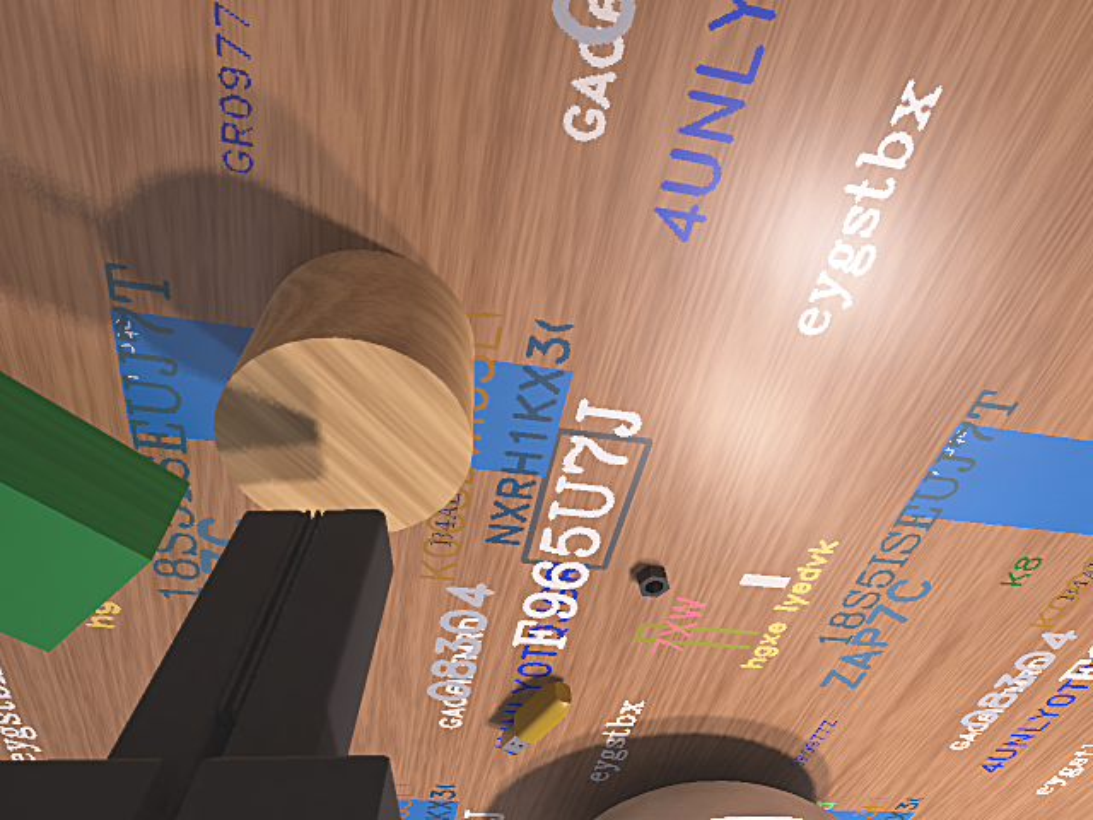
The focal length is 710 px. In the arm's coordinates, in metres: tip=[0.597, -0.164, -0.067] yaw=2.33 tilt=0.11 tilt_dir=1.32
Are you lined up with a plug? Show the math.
Plug: pixel (537, 716)
Spot straight below the gripper: (336, 479)
Gap right in the picture: about 0.043 m
Gap up in the picture: about -0.145 m
Picture right, in the arm's axes = (cos(yaw), sin(yaw)) = (cos(2.33), sin(2.33)) = (-0.688, 0.725)
Picture up, in the arm's axes = (-sin(yaw), cos(yaw)) = (-0.725, -0.688)
Move = gap right * picture right + gap up * picture up = 0.043 * (-0.688, 0.725) + (-0.145) * (-0.725, -0.688) = (0.076, 0.131) m
New position = tip + move = (0.597, -0.164) + (0.076, 0.131) = (0.673, -0.033) m
Distance to move = sqrt(0.076^2 + 0.131^2) = 0.151 m
Lined up (within 0.02 m)? 0.151 >= 0.02, so no
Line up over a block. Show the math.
Block: pixel (70, 516)
Spot straight below the gripper: (336, 479)
Gap right in the picture: about -0.066 m
Gap up in the picture: about -0.017 m
Picture right, in the arm's axes = (cos(yaw), sin(yaw)) = (cos(2.33), sin(2.33)) = (-0.688, 0.725)
Picture up, in the arm's axes = (-sin(yaw), cos(yaw)) = (-0.725, -0.688)
Move = gap right * picture right + gap up * picture up = -0.066 * (-0.688, 0.725) + (-0.017) * (-0.725, -0.688) = (0.058, -0.036) m
New position = tip + move = (0.597, -0.164) + (0.058, -0.036) = (0.655, -0.200) m
Distance to move = sqrt(0.058^2 + (-0.036)^2) = 0.068 m
Already lined up (within 0.02 m)? 0.068 >= 0.02, so no
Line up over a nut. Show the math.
Nut: pixel (653, 581)
Spot straight below the gripper: (336, 479)
Gap right in the picture: about 0.083 m
Gap up in the picture: about -0.087 m
Picture right, in the arm's axes = (cos(yaw), sin(yaw)) = (cos(2.33), sin(2.33)) = (-0.688, 0.725)
Picture up, in the arm's axes = (-sin(yaw), cos(yaw)) = (-0.725, -0.688)
Move = gap right * picture right + gap up * picture up = 0.083 * (-0.688, 0.725) + (-0.087) * (-0.725, -0.688) = (0.006, 0.120) m
New position = tip + move = (0.597, -0.164) + (0.006, 0.120) = (0.603, -0.044) m
Distance to move = sqrt(0.006^2 + 0.120^2) = 0.120 m
Already lined up (within 0.02 m)? 0.120 >= 0.02, so no
